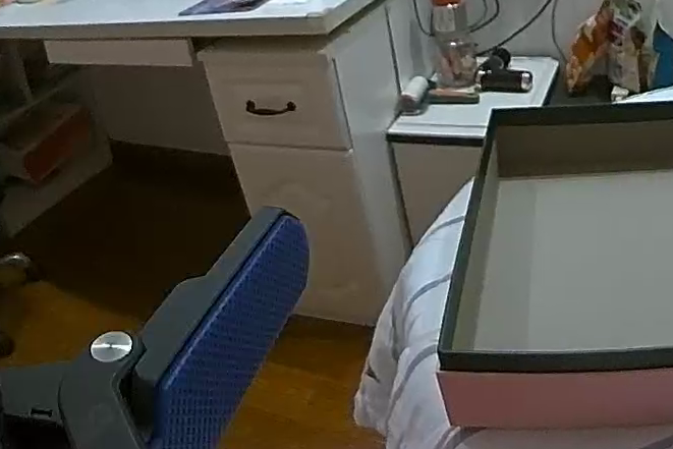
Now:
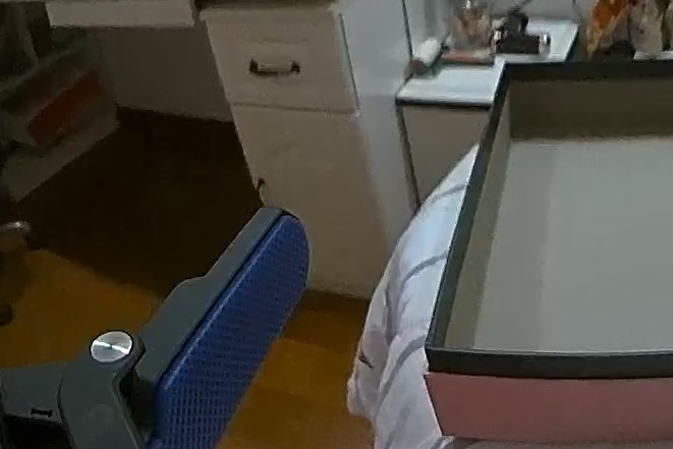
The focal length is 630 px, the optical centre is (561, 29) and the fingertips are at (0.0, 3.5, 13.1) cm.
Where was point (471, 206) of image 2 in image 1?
[469, 233]
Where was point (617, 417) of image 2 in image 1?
[592, 405]
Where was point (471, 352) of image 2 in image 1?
[475, 353]
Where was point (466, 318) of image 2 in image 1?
[468, 326]
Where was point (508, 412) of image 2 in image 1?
[507, 403]
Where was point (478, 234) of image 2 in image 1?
[475, 256]
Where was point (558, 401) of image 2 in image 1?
[542, 393]
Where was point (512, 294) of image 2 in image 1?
[503, 307]
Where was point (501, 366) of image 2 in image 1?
[501, 363]
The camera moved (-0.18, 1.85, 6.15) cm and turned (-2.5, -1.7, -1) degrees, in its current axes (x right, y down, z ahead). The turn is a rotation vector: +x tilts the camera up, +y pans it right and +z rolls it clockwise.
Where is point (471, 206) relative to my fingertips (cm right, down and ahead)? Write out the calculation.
Match in image 1: (469, 233)
Lens distortion: too large to triangulate
Depth ≈ 31.4 cm
Right of the camera ≈ -4.6 cm
Down from the camera ≈ 9.1 cm
From the fingertips = (right, down, depth) - fingertips = (-4.6, 9.1, 31.4) - (0.0, 3.5, 13.1) = (-4.6, 5.6, 18.3) cm
If I closed now, would that point be between the fingertips? no
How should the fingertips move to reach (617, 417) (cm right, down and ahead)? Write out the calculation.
Match in image 1: (592, 405)
Lens distortion: too large to triangulate
Depth ≈ 21.6 cm
Right of the camera ≈ 2.2 cm
Down from the camera ≈ 15.5 cm
From the fingertips = (right, down, depth) - fingertips = (2.2, 15.5, 21.6) - (0.0, 3.5, 13.1) = (2.2, 12.0, 8.5) cm
If I closed now, would that point be between the fingertips? no
